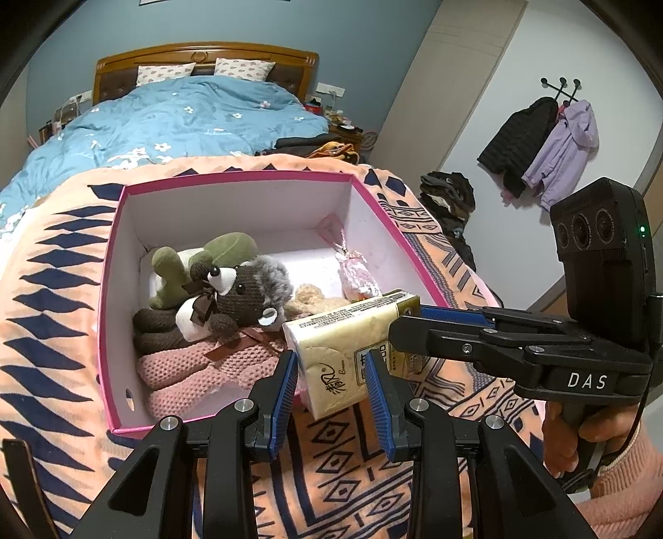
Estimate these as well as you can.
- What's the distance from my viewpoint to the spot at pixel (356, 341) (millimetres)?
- roughly 124 millimetres
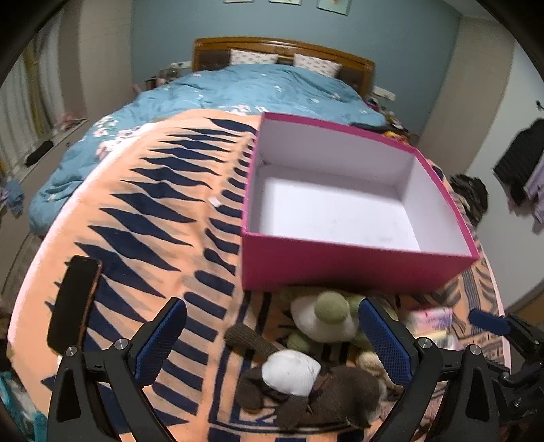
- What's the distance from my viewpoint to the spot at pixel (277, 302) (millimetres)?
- roughly 229 millimetres
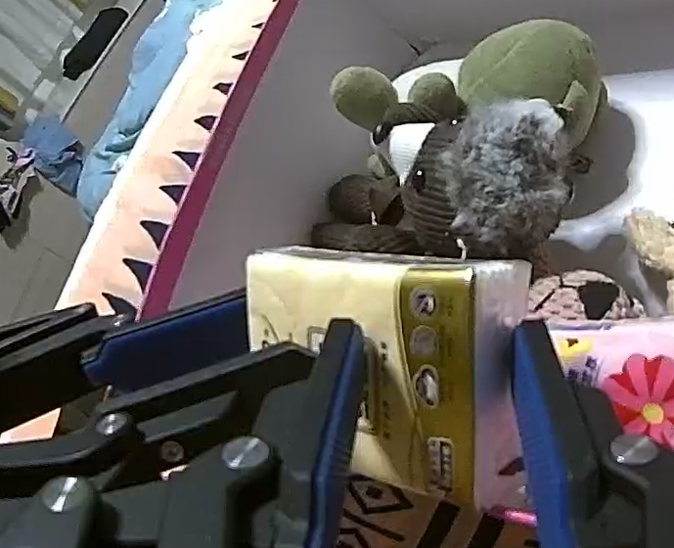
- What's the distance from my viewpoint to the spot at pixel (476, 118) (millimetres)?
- roughly 186 millimetres
